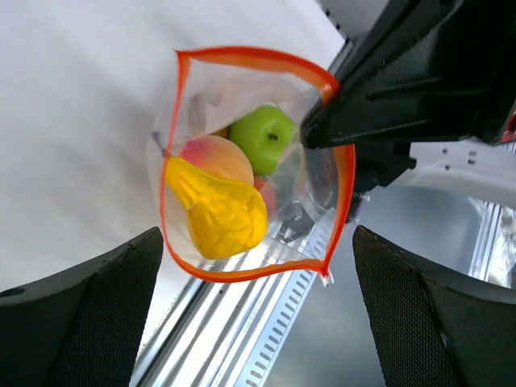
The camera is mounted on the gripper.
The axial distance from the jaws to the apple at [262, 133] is 18.2 cm.
